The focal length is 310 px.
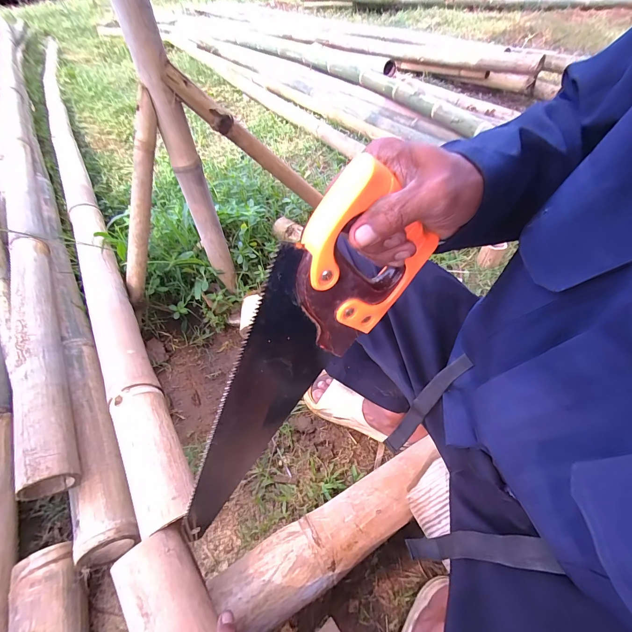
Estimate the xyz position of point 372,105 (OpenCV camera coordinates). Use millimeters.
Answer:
(252, -930, 1382)

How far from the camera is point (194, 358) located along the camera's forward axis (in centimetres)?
79.4

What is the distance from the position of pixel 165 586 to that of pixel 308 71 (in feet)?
6.716

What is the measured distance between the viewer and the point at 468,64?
1461mm

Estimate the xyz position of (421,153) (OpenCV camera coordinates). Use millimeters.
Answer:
(71, -109, 209)

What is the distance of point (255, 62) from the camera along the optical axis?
1.863m

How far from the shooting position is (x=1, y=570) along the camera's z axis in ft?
1.543

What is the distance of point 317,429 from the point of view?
668 mm

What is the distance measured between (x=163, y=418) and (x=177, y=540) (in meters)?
0.163

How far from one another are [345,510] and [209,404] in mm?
395

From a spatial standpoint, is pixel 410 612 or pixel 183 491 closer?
pixel 183 491

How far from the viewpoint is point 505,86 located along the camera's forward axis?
1.467 meters

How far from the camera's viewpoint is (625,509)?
0.157 meters

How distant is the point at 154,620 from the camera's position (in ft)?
1.033

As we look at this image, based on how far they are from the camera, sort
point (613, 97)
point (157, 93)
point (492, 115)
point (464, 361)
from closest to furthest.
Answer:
point (613, 97) → point (464, 361) → point (157, 93) → point (492, 115)

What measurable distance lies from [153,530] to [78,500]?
200mm

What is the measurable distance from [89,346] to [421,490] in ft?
2.288

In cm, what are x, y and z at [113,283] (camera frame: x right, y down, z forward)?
(-42.3, -6.8, 65.3)

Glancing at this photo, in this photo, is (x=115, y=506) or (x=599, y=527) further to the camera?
(x=115, y=506)

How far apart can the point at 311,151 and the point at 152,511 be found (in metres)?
1.315

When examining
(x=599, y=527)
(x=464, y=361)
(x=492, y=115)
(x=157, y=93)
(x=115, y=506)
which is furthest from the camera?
(x=492, y=115)

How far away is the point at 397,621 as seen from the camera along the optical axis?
0.483 metres

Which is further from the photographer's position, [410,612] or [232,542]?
[232,542]
